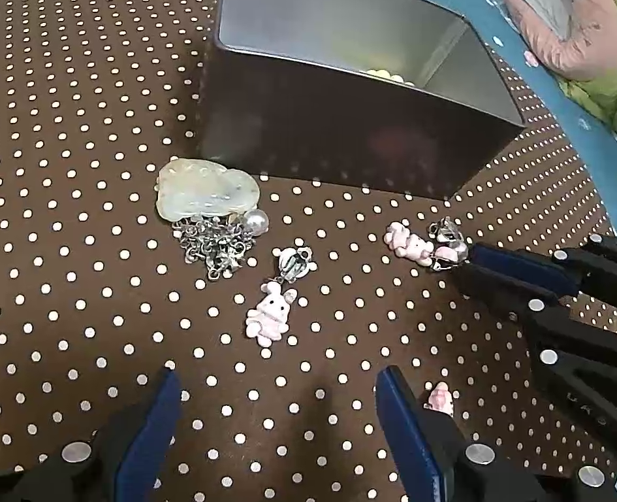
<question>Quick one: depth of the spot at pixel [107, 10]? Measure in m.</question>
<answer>approx. 0.208 meters</answer>
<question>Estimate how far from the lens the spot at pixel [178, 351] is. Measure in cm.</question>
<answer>approx. 14.1 centimeters</answer>
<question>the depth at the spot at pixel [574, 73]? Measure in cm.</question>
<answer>approx. 104.4 centimeters</answer>
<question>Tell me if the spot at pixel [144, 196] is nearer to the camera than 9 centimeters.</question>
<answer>nope</answer>
